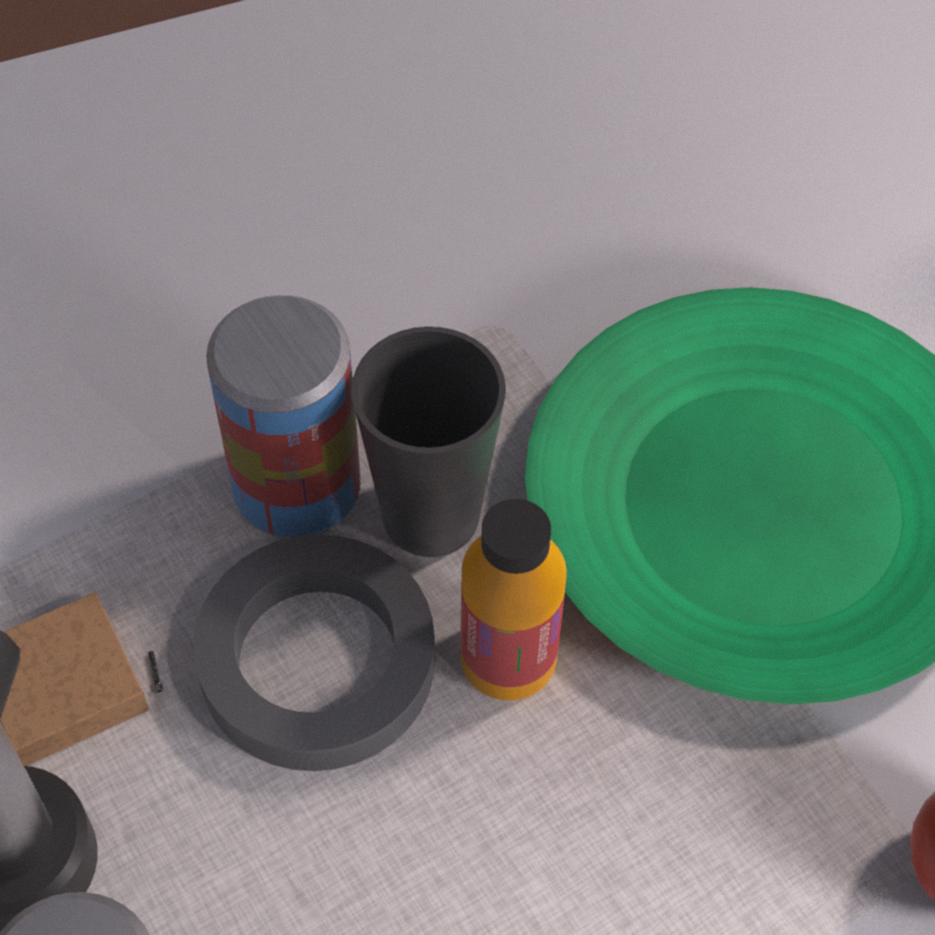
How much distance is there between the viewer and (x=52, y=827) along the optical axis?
779 mm

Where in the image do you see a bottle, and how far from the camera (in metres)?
(511, 602), 0.774 metres

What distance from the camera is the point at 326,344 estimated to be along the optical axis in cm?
81.2

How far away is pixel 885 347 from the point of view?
0.939 meters

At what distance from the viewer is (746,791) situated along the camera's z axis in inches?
32.57

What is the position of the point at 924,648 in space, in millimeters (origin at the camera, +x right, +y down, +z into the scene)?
(217, 86, 843)

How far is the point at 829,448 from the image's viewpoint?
925 millimetres

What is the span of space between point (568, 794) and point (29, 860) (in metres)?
0.244

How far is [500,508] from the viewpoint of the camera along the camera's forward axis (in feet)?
2.508

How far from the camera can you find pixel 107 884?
0.801 meters

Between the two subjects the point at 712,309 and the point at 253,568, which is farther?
the point at 712,309

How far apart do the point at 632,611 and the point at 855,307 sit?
0.240 metres

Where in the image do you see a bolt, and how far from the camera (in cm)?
(155, 673), 85.3 cm

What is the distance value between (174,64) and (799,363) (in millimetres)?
421

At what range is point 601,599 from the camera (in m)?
0.859

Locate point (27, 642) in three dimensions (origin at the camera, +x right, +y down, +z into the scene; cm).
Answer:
(-20.9, 8.3, 84.3)

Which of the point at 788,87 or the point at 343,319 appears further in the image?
the point at 788,87

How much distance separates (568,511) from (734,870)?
0.636 ft

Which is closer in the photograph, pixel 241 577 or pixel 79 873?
pixel 79 873
